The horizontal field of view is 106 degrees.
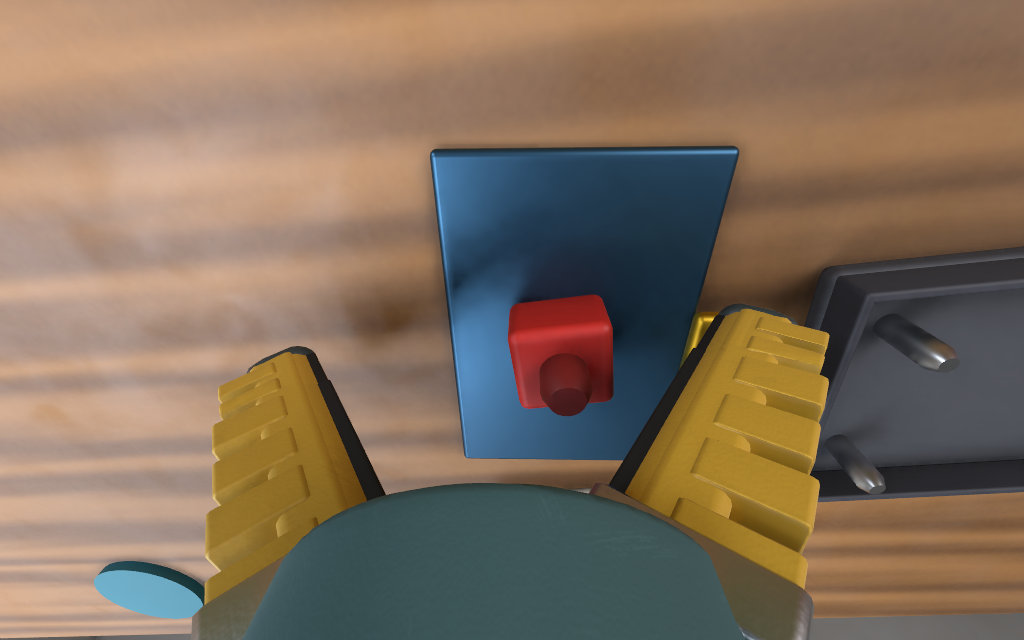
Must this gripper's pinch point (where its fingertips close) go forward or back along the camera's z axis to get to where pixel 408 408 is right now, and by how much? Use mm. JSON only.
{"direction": "forward", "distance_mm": 35}

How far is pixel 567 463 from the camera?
167mm

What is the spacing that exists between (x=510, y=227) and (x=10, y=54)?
12.9 cm

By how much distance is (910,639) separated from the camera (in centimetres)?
159.7

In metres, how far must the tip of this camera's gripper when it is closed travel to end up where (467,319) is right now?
0.022

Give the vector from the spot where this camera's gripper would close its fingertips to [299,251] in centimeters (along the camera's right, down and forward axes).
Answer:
(-6.6, -3.6, 0.2)

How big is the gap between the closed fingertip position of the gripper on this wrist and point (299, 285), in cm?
7.4

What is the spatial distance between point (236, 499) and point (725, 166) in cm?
12.9

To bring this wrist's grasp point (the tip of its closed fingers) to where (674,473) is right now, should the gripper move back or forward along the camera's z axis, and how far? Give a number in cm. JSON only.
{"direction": "back", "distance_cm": 5.6}

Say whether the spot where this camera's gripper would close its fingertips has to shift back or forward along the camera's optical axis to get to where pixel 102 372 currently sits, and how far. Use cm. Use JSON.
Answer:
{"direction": "forward", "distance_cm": 2.9}

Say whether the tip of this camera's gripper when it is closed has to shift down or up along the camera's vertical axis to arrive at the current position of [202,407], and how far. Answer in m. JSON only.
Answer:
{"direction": "down", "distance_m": 0.021}

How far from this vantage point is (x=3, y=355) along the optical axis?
0.144m

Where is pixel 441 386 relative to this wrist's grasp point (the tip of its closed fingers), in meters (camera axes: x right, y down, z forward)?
(-0.027, 0.011, 0.029)

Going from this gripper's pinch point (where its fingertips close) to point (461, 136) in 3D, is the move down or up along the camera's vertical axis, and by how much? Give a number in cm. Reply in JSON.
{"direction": "up", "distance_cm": 6.3}

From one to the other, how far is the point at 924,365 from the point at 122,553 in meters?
0.368

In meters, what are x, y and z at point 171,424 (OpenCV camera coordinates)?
(-0.142, 0.044, 0.161)

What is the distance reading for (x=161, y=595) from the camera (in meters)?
0.231

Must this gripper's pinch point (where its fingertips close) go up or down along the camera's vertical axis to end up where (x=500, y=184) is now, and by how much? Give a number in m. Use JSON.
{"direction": "up", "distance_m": 0.051}

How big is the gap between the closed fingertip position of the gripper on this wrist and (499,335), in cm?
1.5

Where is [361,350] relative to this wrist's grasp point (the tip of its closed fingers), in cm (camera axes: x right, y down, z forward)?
(-5.4, -0.4, 2.1)
